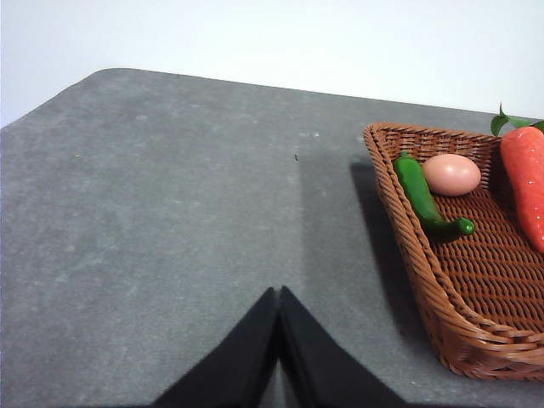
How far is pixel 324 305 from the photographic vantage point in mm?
279

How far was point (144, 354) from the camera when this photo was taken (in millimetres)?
231

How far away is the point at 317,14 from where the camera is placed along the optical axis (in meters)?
0.656

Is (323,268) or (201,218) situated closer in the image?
(323,268)

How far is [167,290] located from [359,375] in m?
0.223

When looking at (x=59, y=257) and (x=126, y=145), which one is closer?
(x=59, y=257)

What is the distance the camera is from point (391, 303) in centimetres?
28.9

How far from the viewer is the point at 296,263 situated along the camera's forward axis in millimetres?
314

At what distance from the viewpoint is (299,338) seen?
88mm

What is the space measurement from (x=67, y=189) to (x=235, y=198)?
155 mm

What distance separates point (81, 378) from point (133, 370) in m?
0.027

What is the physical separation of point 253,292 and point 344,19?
551mm

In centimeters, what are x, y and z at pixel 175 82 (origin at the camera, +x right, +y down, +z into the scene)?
(-17.7, -20.9, 66.6)

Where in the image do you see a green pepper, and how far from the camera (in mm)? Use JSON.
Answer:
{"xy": [422, 194], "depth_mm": 355}

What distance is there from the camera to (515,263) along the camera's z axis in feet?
1.075

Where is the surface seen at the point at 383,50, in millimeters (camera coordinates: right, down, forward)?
(186, -272, 686)

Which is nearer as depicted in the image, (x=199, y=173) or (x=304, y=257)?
(x=304, y=257)

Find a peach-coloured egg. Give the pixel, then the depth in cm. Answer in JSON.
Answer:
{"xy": [450, 174], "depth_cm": 39.0}

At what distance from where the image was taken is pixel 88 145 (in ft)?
1.446

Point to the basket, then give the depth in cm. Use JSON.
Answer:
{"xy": [450, 315], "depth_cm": 20.3}
